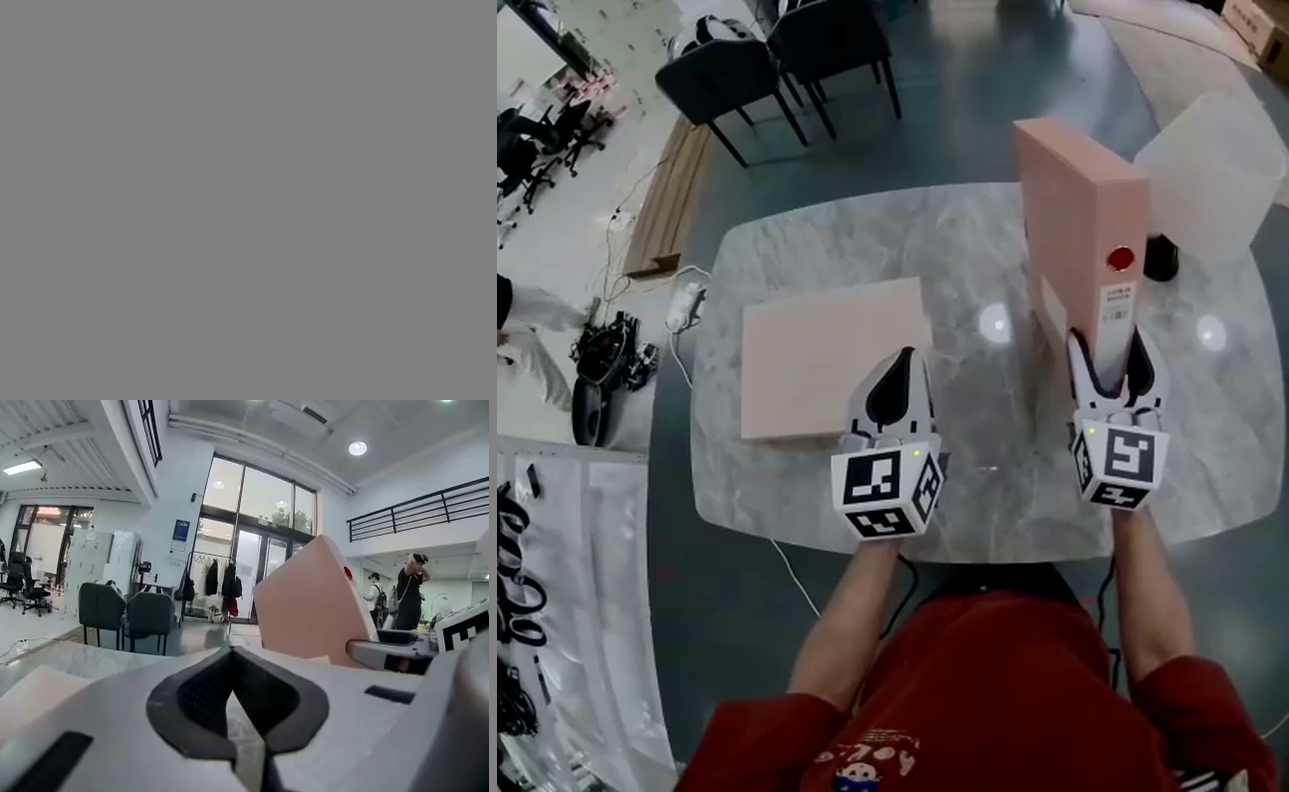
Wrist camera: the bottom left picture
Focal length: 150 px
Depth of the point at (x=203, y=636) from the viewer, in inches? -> About 102.9 inches.
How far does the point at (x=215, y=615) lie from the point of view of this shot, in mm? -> About 3056 millimetres.
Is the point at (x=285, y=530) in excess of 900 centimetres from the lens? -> Nope.
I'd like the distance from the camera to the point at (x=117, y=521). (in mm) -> About 2242 millimetres.
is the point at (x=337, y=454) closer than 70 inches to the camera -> Nope.
